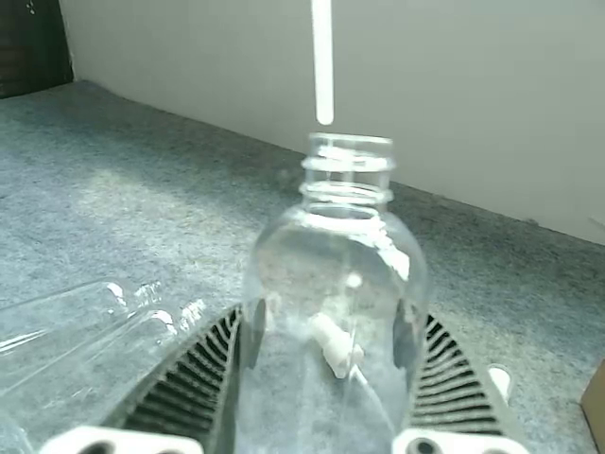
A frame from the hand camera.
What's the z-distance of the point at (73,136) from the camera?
0.513 m
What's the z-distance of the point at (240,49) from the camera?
0.505 m
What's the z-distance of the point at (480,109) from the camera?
0.409 m
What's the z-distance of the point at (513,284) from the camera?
0.347 m
